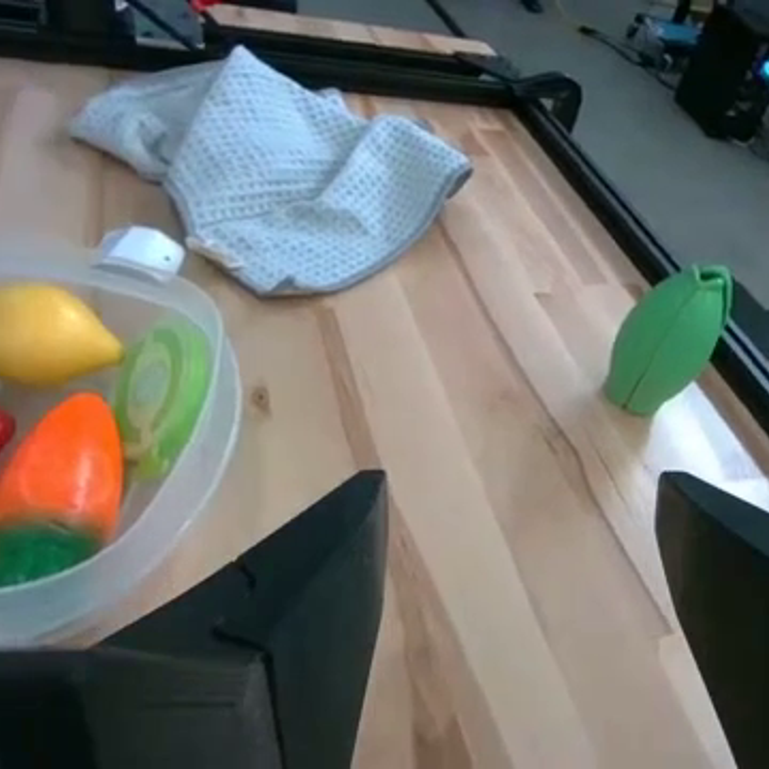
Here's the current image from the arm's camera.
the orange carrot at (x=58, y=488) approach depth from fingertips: 0.103 m
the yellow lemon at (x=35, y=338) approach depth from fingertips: 0.170 m
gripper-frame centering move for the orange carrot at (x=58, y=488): 0.146 m to the left, 0.056 m down
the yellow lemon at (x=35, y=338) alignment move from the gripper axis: 0.188 m to the left, 0.026 m down
